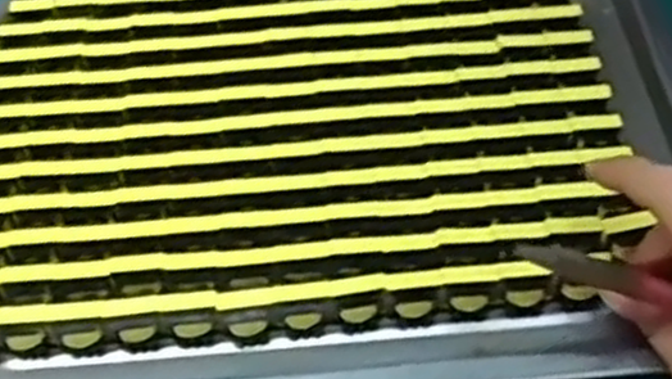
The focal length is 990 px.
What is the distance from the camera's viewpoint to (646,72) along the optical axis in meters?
0.525

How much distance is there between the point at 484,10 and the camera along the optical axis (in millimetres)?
544

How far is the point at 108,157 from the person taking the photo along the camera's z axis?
0.483 m

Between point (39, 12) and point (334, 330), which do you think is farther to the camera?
point (39, 12)

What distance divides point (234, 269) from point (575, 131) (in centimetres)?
17.9

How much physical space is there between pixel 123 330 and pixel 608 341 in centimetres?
20.8

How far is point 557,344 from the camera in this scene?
0.428 metres

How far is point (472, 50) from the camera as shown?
520mm

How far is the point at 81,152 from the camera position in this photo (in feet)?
1.594

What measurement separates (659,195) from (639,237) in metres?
0.065

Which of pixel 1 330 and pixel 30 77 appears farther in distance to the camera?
pixel 30 77

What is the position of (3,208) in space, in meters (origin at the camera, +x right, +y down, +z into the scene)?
(-0.157, 0.009, 0.463)

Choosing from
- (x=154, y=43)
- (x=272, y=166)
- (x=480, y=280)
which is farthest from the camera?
(x=154, y=43)

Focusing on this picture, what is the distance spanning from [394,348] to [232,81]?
0.170 m

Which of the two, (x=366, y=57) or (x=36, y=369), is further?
(x=366, y=57)

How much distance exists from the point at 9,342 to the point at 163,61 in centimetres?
17.3

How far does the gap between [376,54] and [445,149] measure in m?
0.076

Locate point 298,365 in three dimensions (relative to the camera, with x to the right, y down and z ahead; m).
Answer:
(-0.017, 0.078, 0.442)

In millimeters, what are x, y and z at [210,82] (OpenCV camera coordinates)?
(-66, -56, 518)

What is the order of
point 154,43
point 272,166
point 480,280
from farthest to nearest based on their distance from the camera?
point 154,43, point 272,166, point 480,280

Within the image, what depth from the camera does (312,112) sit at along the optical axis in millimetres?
498

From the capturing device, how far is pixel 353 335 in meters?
0.441

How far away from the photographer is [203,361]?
441mm
